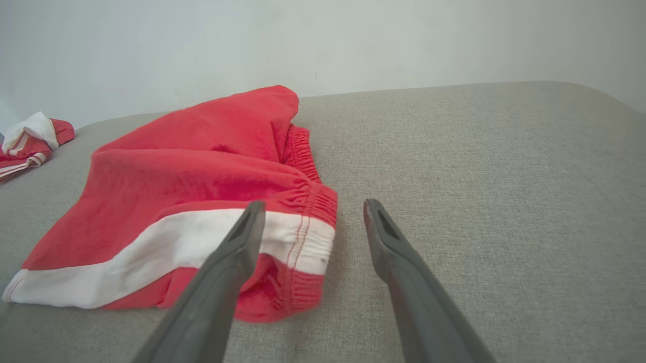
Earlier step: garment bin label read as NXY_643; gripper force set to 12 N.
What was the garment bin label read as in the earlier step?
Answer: The garment bin label was read as NXY_643.
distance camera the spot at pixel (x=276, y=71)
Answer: About 0.591 metres
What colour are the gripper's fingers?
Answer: Dark grey
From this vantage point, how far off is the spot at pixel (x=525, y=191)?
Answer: About 0.190 metres
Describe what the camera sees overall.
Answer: Two dark gripper fingers reach in over a greyish fabric-like surface with a piece of clothing lying beside them. Another bundle of cloth sits at the far left edge. Behind the surface is a plain, pale background.
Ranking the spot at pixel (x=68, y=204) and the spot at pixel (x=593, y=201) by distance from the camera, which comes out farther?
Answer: The spot at pixel (x=68, y=204)
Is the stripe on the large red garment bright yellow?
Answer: No, the stripe is white.
